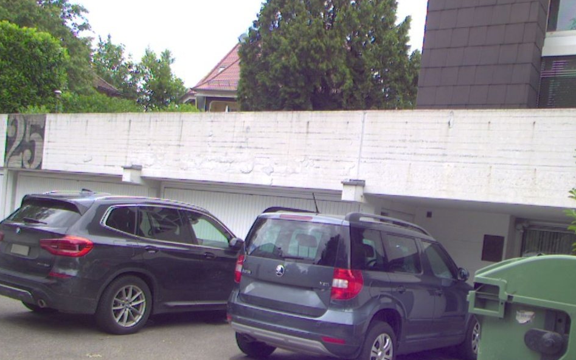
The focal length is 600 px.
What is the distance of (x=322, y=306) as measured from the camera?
18.3ft

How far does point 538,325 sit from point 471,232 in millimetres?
8308

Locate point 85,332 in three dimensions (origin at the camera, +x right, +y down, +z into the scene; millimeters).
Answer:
(-2418, 1766, 7222)

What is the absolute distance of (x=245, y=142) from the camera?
452 inches

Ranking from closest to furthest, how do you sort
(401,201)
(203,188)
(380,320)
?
(380,320), (401,201), (203,188)

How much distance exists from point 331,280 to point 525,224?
653cm

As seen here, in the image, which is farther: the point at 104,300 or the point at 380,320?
the point at 104,300

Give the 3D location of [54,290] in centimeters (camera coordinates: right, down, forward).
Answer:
(-256, 118, 673)

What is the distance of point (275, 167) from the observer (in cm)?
1101

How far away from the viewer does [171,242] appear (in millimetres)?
7973

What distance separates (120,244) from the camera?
724cm

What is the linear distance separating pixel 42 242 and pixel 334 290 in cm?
354

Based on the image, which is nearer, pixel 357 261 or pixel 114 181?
pixel 357 261

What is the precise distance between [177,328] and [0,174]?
11.3m

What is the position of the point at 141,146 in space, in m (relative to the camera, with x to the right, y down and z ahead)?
(-3.07, -0.65, 13.17)

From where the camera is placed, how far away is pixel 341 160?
10215 millimetres

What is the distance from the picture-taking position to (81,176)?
49.7ft

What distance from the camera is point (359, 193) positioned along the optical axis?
9788 mm

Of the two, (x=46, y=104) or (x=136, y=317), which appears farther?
(x=46, y=104)

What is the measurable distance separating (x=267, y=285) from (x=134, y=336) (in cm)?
221

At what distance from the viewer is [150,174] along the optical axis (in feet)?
42.3

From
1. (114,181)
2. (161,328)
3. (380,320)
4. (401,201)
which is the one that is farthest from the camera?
(114,181)

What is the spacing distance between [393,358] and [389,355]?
60mm
